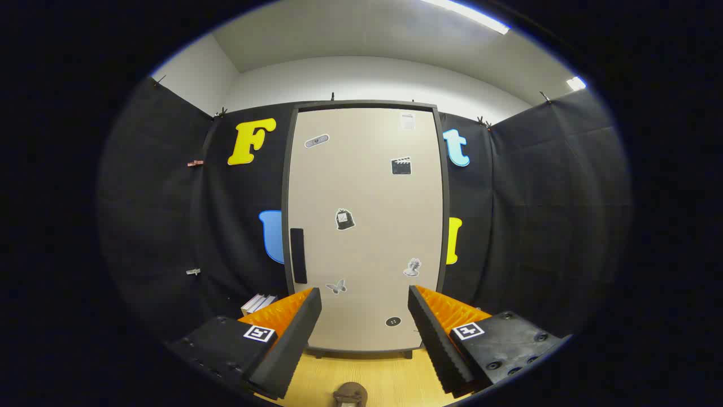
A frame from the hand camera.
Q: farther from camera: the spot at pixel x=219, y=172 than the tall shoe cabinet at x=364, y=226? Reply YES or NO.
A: YES.
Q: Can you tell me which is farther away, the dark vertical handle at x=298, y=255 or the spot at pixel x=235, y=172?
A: The spot at pixel x=235, y=172.
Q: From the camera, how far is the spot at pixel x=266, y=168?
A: 84.4 cm.
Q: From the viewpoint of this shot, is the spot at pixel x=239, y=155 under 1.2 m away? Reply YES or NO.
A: YES.
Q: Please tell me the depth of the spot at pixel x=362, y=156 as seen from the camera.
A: 39.7 cm.
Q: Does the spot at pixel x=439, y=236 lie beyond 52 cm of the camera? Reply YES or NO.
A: NO.
